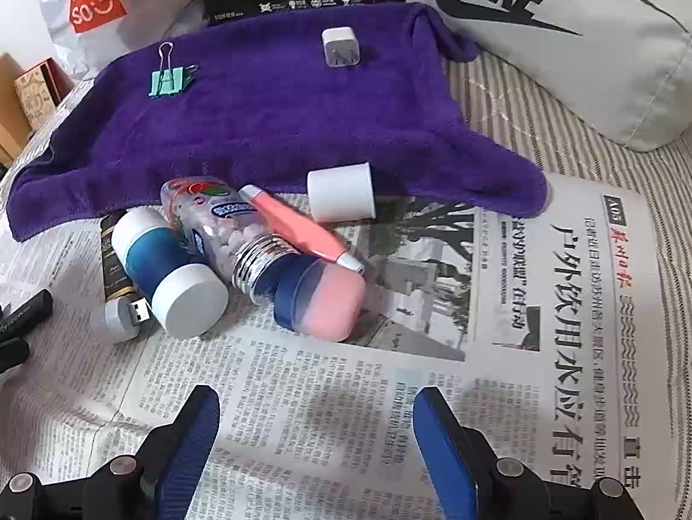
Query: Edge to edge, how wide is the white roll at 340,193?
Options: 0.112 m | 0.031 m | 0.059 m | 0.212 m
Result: 0.031 m
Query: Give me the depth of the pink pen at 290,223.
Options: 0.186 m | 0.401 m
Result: 0.186 m
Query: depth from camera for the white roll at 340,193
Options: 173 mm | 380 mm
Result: 173 mm
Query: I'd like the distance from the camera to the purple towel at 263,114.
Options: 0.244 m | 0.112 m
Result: 0.244 m
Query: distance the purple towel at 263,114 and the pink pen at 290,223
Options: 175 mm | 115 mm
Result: 115 mm
